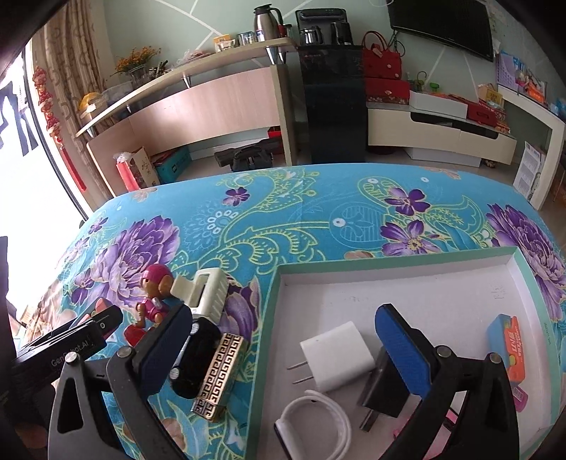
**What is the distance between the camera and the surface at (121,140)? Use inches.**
43.6 in

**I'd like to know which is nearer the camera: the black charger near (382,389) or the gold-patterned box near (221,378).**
the black charger

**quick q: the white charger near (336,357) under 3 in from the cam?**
no

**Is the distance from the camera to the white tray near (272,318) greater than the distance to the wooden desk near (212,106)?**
no

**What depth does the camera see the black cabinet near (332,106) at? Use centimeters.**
94.5 cm

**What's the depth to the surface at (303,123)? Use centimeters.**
125.8 cm

